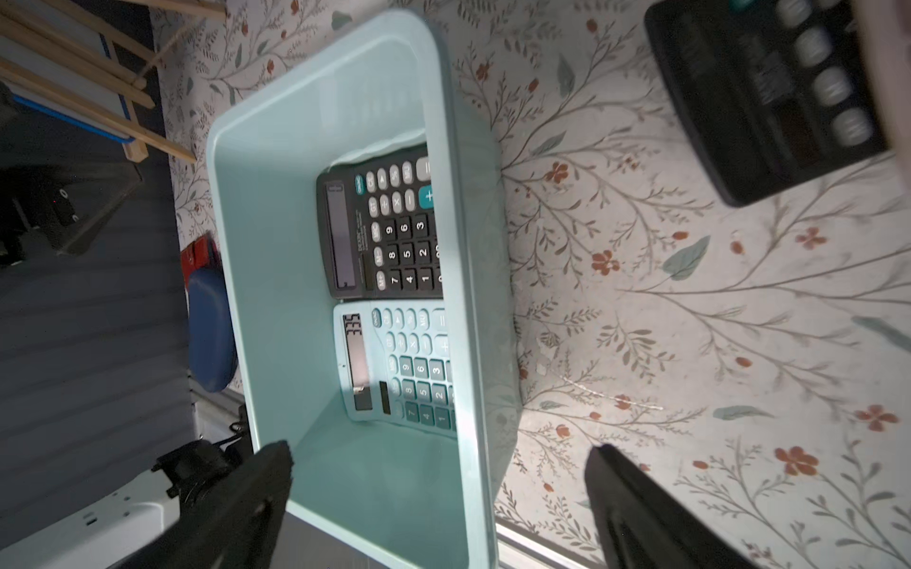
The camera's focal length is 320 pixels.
**Which side of the black calculator at (760, 64) is its near side to the gripper, left or right, as the camera sees it?**
left

**Scanning this image left to right, as in English, would you reach the black calculator at (760, 64) before or after the centre?**
after

